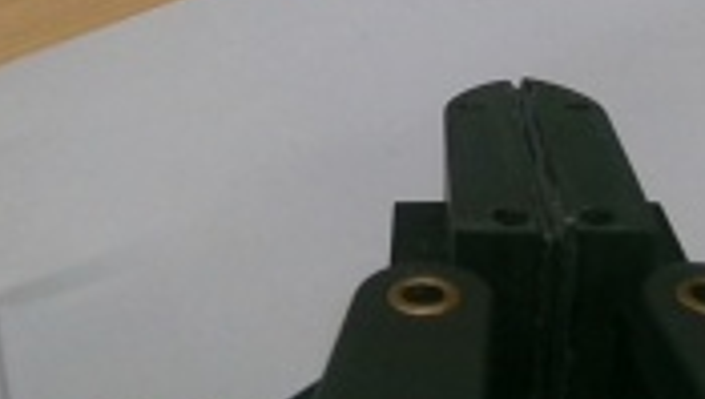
Along the camera's viewing axis, the point at (574, 255) is 0.061 m out.
The camera's distance to the point at (30, 78) comes out to 0.340 m.
The estimated depth of the point at (106, 211) from the camera is 0.296 m.
A straight line from the point at (106, 211) to the point at (328, 46) would be 0.099 m long.
The camera is separated from the point at (143, 251) by 0.284 m.
Relative to the camera, the point at (328, 46) sits at a depth of 0.328 m.
As far as I can tell, the point at (134, 62) is 0.336 m from the camera.
